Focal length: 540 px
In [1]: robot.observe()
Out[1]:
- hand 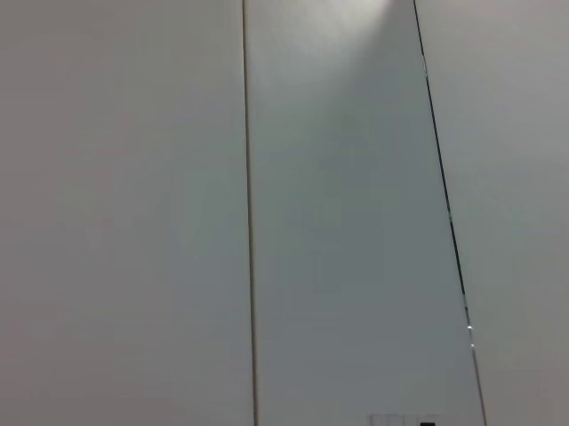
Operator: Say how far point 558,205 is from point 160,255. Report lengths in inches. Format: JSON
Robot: {"answer_in": 21.5}
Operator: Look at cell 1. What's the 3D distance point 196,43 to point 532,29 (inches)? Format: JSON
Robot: {"answer_in": 20.7}
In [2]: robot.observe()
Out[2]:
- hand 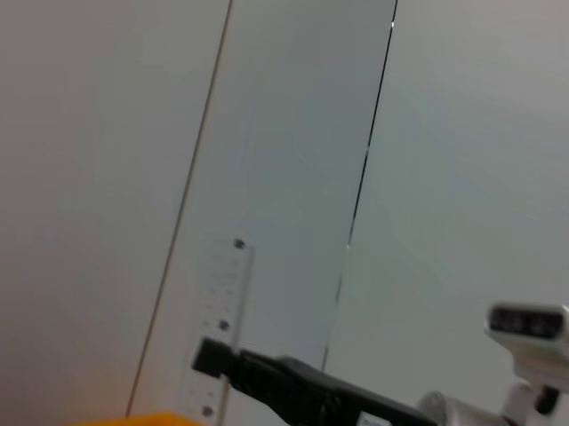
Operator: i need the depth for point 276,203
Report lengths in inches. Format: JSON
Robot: {"answer_in": 27.3}
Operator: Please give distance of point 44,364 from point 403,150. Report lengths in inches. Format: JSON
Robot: {"answer_in": 24.6}
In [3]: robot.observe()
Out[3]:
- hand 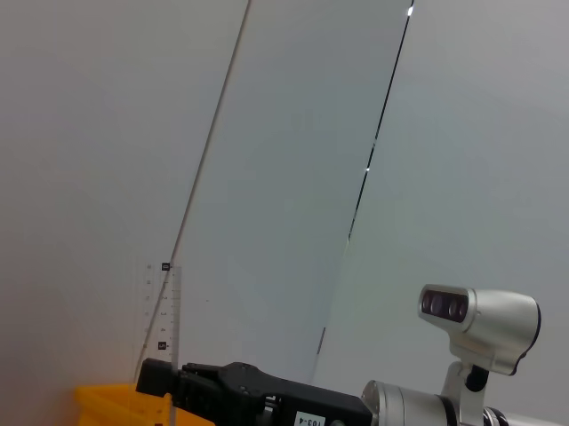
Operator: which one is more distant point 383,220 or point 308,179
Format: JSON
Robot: {"answer": "point 383,220"}
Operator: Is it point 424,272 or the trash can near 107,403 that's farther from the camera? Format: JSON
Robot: {"answer": "point 424,272"}
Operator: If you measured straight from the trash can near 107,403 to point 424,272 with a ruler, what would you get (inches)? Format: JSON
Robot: {"answer_in": 21.3}
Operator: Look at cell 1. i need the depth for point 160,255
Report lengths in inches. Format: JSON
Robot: {"answer_in": 18.4}
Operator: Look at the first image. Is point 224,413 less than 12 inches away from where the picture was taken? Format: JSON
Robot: {"answer": false}
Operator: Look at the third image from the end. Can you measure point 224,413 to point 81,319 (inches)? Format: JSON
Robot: {"answer_in": 5.9}
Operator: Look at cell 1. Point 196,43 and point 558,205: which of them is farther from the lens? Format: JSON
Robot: {"answer": "point 558,205"}
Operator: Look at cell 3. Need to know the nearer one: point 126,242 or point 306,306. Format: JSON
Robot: {"answer": "point 126,242"}
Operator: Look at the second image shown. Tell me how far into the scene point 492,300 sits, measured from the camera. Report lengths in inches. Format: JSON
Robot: {"answer_in": 30.8}
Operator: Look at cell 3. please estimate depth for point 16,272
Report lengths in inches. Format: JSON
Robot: {"answer_in": 16.1}
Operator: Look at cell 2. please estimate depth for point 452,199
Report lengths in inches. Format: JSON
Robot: {"answer_in": 32.7}
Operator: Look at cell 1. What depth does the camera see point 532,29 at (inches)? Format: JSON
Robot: {"answer_in": 31.7}
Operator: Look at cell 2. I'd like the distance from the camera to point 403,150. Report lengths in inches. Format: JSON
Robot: {"answer_in": 34.4}
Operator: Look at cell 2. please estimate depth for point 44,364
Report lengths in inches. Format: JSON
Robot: {"answer_in": 17.3}
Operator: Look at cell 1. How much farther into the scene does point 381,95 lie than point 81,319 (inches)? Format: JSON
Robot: {"answer_in": 15.1}
